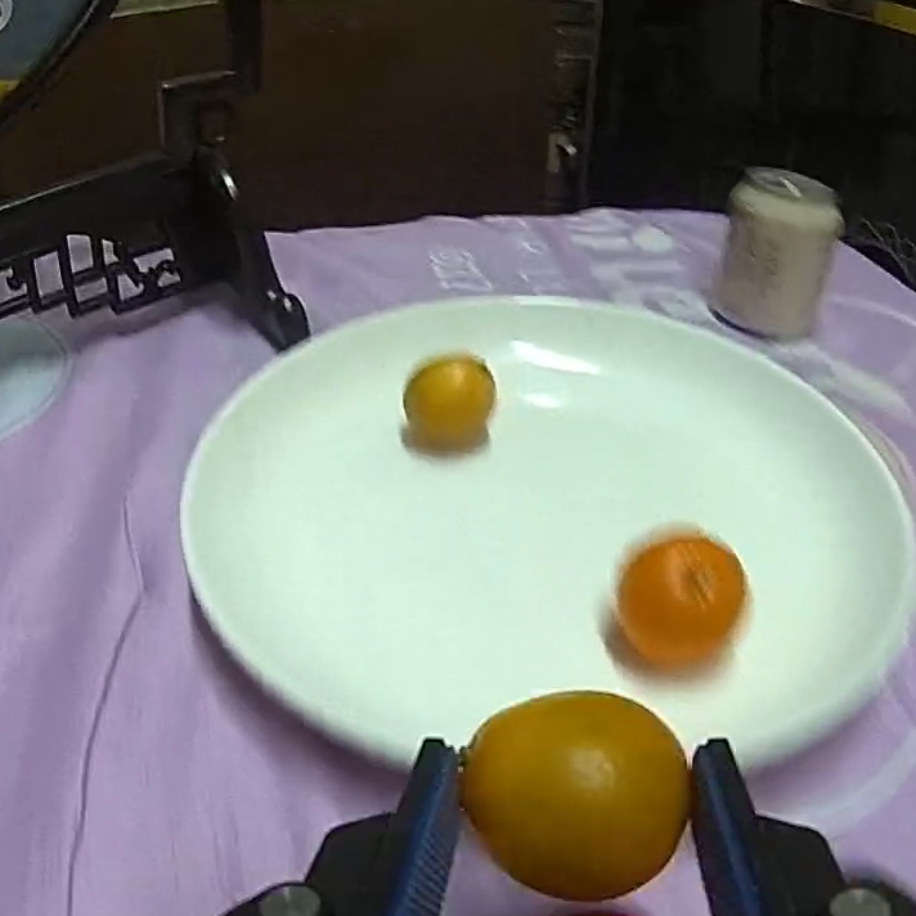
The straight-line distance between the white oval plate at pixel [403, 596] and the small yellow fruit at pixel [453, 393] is 8 centimetres.
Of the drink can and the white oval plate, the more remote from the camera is the drink can.
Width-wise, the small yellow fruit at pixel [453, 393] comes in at 4 centimetres.
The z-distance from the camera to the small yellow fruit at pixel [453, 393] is 29 centimetres.
